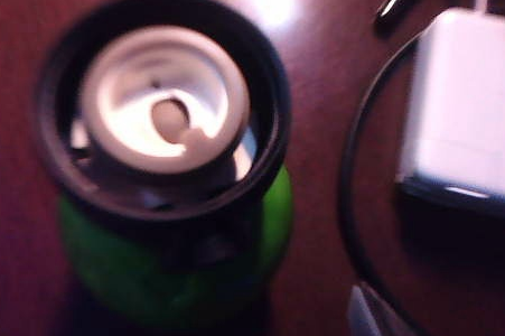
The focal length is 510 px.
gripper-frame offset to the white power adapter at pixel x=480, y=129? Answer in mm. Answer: Go 116 mm to the right, 36 mm down and 105 mm forward.
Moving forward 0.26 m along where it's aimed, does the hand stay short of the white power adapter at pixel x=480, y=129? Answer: No
